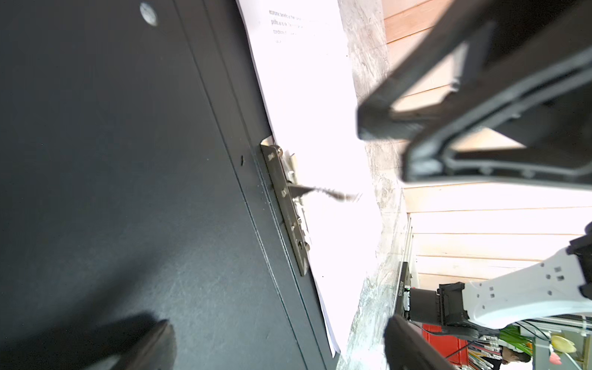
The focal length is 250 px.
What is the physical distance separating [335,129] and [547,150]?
7.50 inches

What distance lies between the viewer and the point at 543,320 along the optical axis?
2.391ft

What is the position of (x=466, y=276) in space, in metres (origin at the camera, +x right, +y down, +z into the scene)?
(0.528, 0.268, 0.813)

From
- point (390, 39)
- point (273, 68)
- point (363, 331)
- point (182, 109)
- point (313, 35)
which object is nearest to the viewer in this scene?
point (182, 109)

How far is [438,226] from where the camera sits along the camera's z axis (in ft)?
2.620

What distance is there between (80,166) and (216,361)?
0.096 m

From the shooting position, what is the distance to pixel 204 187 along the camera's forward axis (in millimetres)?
115

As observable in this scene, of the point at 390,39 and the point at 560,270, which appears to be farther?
the point at 390,39

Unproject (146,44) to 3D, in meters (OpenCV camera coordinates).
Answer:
(-0.059, -0.052, 0.095)

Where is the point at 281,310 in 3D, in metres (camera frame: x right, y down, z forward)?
(-0.010, 0.076, 0.161)

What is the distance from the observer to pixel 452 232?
787 millimetres

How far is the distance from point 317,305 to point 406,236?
1.845 ft

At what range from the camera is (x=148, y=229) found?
0.297 ft

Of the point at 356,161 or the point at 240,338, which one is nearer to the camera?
the point at 240,338

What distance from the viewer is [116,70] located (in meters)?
0.085

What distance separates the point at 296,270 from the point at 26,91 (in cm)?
16.0

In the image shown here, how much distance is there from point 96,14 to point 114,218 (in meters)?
0.065

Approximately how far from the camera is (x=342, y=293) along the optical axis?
0.258m

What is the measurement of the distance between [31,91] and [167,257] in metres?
0.064

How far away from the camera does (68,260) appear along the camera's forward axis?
0.226 feet

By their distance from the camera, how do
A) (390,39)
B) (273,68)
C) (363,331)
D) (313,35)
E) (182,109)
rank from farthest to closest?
(390,39)
(363,331)
(313,35)
(273,68)
(182,109)

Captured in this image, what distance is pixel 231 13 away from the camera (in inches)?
5.49

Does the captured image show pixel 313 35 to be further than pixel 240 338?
Yes
